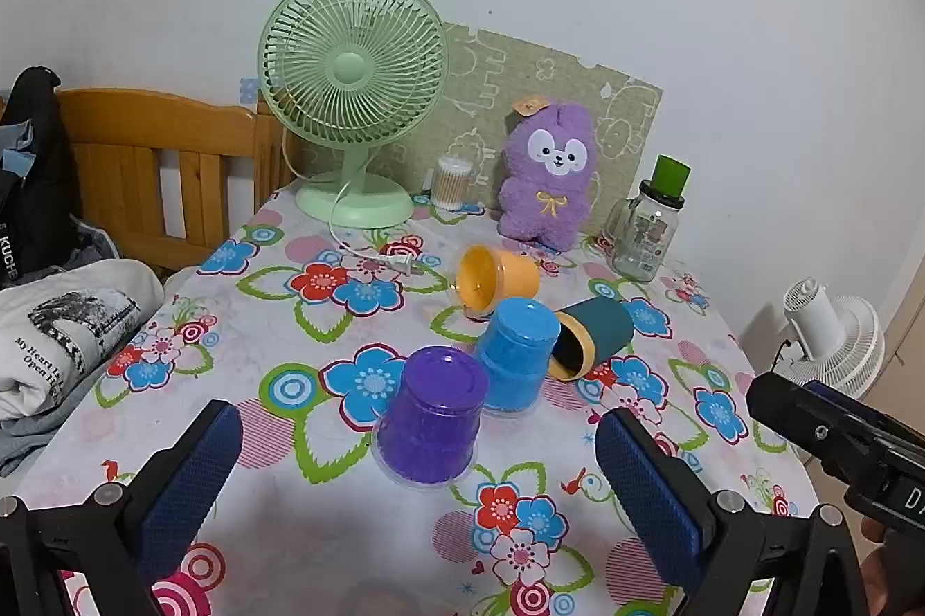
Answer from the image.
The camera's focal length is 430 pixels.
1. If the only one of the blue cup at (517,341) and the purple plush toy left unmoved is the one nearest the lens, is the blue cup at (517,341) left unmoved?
yes
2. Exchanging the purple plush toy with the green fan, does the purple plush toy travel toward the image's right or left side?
left
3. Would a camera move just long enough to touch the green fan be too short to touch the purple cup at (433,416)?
no
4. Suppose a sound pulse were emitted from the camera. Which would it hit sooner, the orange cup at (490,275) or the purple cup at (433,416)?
the purple cup
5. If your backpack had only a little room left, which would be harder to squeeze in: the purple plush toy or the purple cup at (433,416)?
the purple plush toy
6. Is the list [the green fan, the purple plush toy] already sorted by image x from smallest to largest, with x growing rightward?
yes
